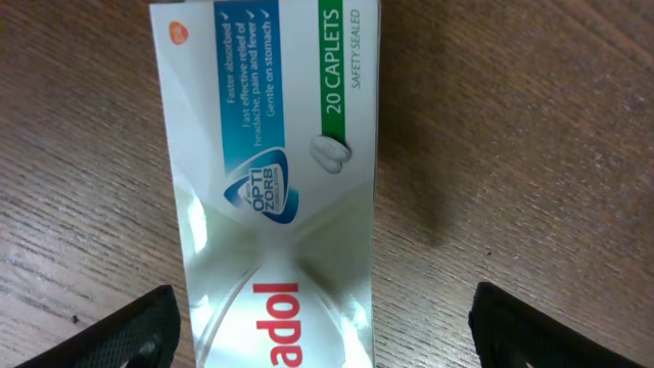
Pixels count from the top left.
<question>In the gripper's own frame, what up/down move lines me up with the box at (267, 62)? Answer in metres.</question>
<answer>0.064 m up.</answer>
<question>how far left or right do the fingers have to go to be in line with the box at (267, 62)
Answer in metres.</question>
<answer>0.012 m left.</answer>
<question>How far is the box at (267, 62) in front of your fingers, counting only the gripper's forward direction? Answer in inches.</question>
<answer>0.2 in.</answer>
